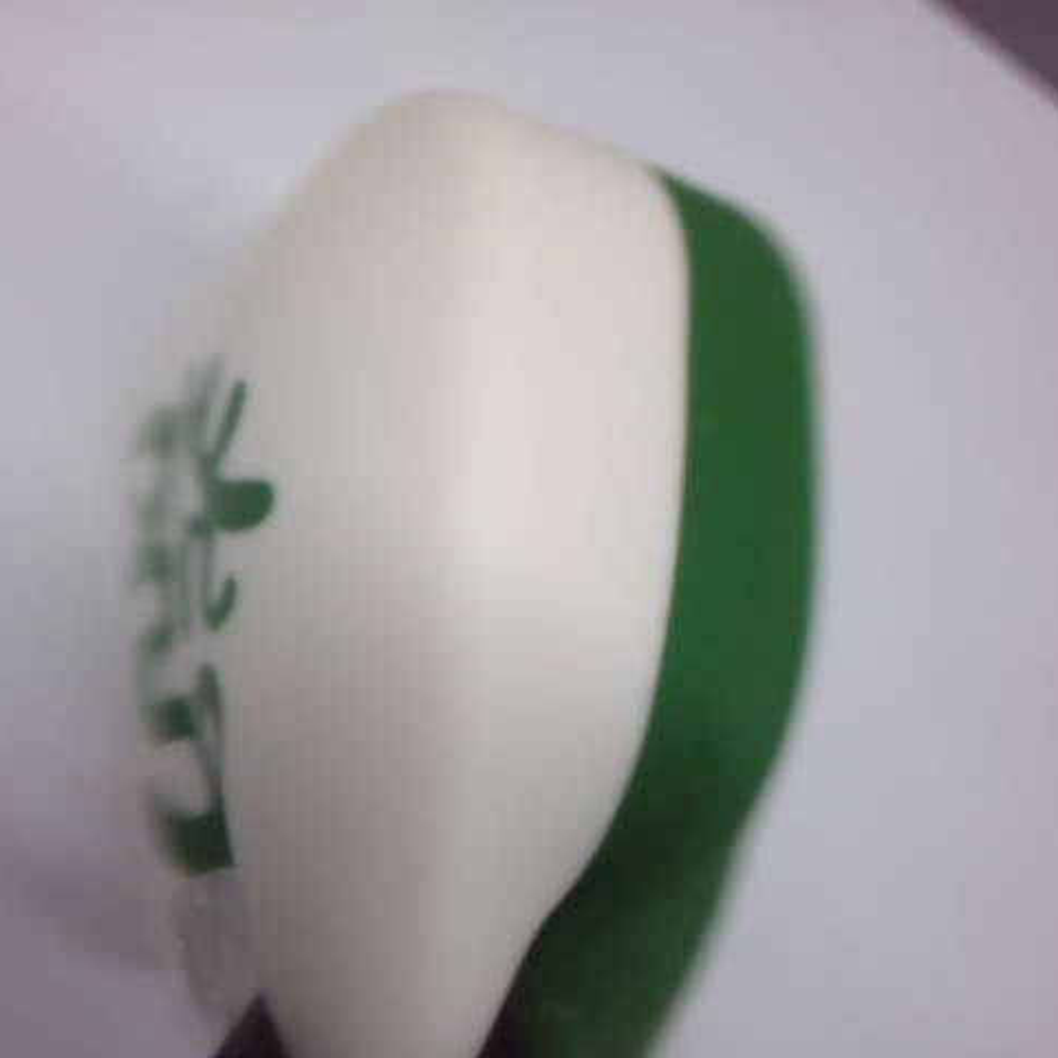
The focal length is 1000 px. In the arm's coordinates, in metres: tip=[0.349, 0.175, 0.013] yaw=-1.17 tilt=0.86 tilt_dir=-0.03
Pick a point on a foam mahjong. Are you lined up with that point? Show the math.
Foam mahjong: at (472, 552)
Going straight down, the gripper lands at: (255, 850)
Offset right in the image ≈ -0.004 m
Offset up in the image ≈ 0.030 m
Image right, in the arm's axes = (cos(yaw), sin(yaw)) = (cos(-1.17), sin(-1.17)) = (0.390, -0.921)
Image up, in the arm's axes = (-sin(yaw), cos(yaw)) = (0.921, 0.390)
Move = offset right × image right + offset up × image up = -0.004 × (0.390, -0.921) + 0.030 × (0.921, 0.390) = (0.026, 0.015) m
Goal = tip + move = (0.349, 0.175) + (0.026, 0.015) = (0.375, 0.190) m
Length of the move = √(0.026² + 0.015²) = 0.030 m
Lined up (within 0.02 m)? 0.030 ≥ 0.02, so no
